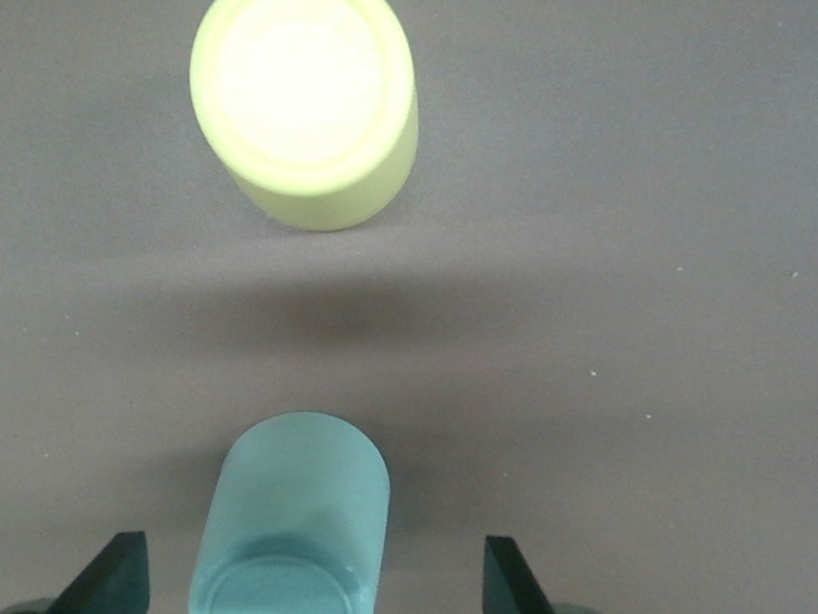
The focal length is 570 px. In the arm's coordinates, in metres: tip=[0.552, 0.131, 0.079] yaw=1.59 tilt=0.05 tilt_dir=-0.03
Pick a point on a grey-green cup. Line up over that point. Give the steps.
Grey-green cup: at (291, 570)
Spot straight below the gripper: (322, 541)
Error right in the picture ≈ -0.009 m
Error up in the picture ≈ -0.007 m
Picture right, in the arm's axes = (cos(yaw), sin(yaw)) = (cos(1.59), sin(1.59)) = (-0.019, 1.000)
Picture up, in the arm's axes = (-sin(yaw), cos(yaw)) = (-1.000, -0.019)
Move = error right × picture right + error up × picture up = -0.009 × (-0.019, 1.000) + (-0.007) × (-1.000, -0.019) = (0.007, -0.009) m
Goal = tip + move = (0.552, 0.131) + (0.007, -0.009) = (0.559, 0.122) m
Length of the move = √(0.007² + (-0.009)²) = 0.011 m
Lined up to begin with (within 0.02 m)? 0.011 < 0.02, so yes
